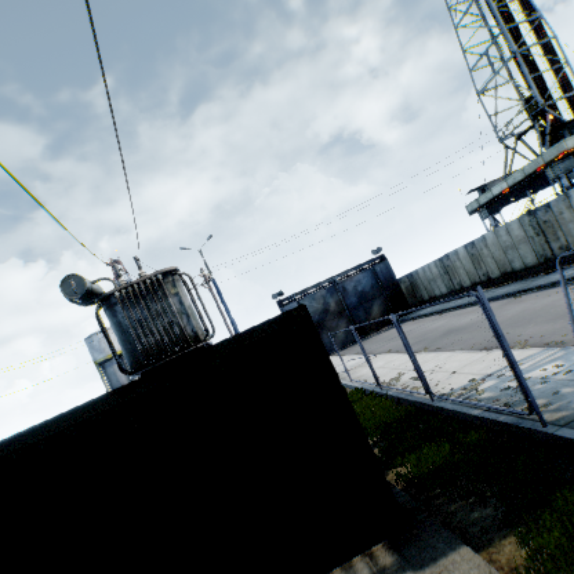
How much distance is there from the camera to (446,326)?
22490 mm

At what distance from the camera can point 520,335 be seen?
12961 mm

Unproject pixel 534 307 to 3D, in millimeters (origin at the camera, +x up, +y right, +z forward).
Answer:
(-850, 9520, 16526)

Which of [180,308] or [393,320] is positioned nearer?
[393,320]

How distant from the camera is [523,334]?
13.0 meters

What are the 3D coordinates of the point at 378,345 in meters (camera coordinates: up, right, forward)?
(-3.94, 5.96, 28.09)

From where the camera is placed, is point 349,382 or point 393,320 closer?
point 393,320

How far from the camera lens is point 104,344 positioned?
51053 mm

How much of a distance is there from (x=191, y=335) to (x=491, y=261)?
21.4 metres

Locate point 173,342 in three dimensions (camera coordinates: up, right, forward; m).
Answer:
(-1.85, -3.59, 14.07)

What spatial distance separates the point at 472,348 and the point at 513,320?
8.65 feet

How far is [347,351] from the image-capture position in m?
34.6

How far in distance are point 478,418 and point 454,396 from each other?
4.73 feet

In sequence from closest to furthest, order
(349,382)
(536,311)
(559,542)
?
1. (559,542)
2. (536,311)
3. (349,382)

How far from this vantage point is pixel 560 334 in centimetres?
1110

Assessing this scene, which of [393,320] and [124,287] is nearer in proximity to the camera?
[393,320]

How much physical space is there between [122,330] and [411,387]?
9.28 m

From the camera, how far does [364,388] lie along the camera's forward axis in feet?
48.6

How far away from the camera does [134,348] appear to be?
1443 centimetres

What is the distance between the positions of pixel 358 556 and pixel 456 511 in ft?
4.54

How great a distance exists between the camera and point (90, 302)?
50.3 feet

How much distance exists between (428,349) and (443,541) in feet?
46.5

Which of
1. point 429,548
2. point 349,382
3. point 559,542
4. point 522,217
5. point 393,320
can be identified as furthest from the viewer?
point 522,217
